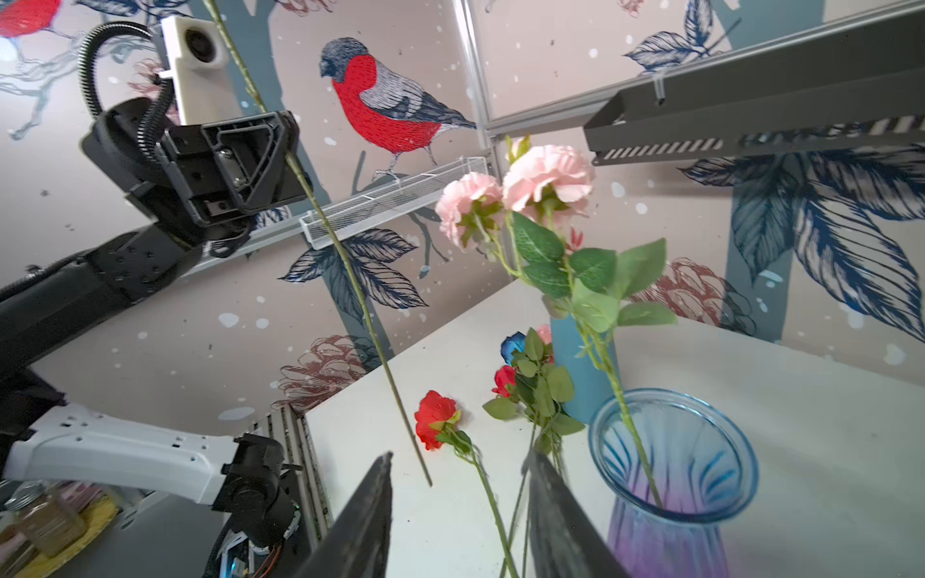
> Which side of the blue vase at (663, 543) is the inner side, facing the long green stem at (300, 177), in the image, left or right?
Left
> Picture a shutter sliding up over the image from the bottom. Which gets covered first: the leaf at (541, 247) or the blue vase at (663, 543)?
The blue vase
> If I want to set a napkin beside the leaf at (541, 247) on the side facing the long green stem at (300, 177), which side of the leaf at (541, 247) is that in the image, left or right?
Left
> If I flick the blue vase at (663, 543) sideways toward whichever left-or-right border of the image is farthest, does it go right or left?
Left
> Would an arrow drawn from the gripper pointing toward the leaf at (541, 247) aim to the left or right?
Right
